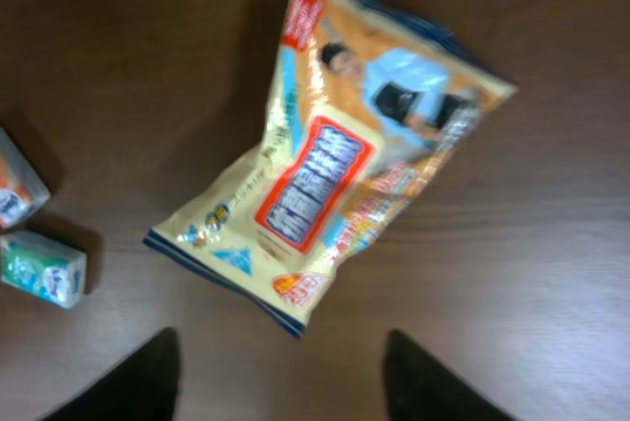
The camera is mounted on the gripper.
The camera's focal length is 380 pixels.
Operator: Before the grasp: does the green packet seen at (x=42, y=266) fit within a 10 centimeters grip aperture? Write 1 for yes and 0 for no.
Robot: 1
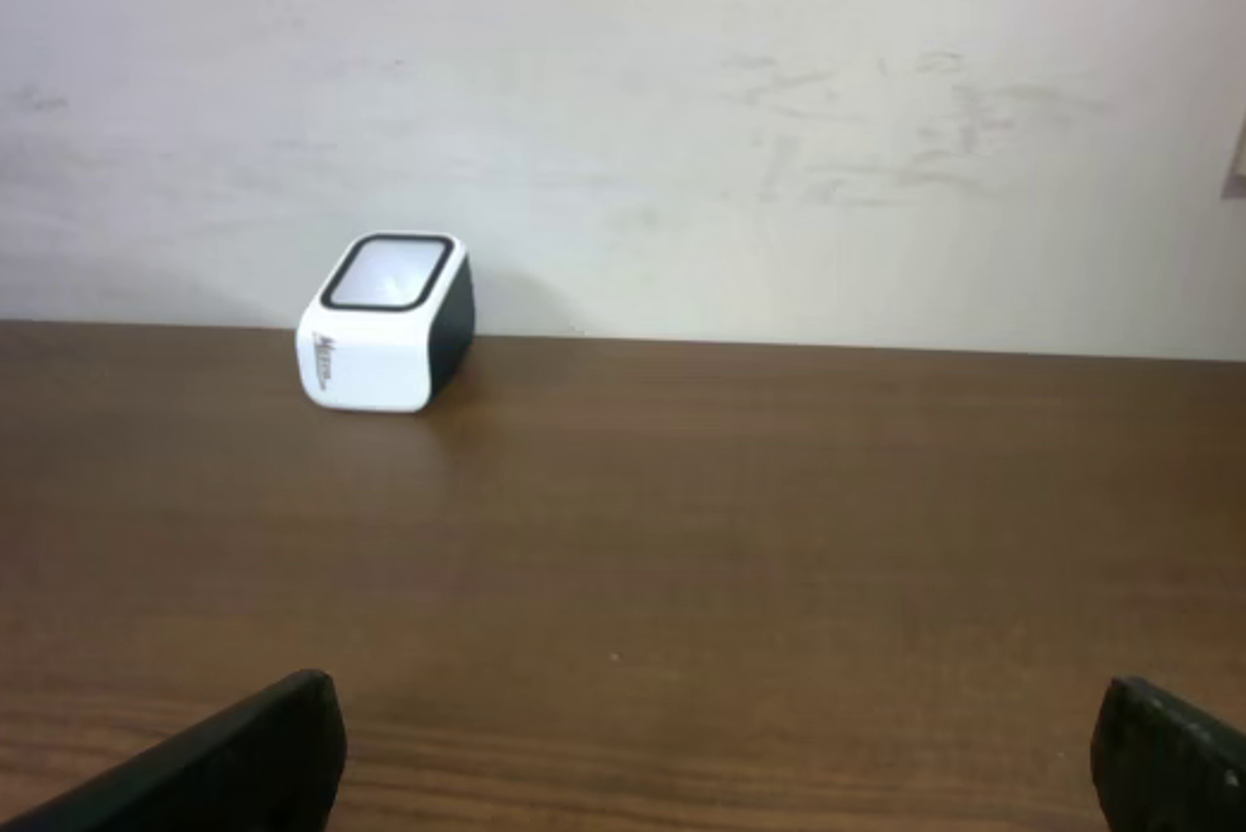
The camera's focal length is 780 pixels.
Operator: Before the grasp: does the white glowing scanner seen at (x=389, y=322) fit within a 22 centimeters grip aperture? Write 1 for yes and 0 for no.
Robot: 1
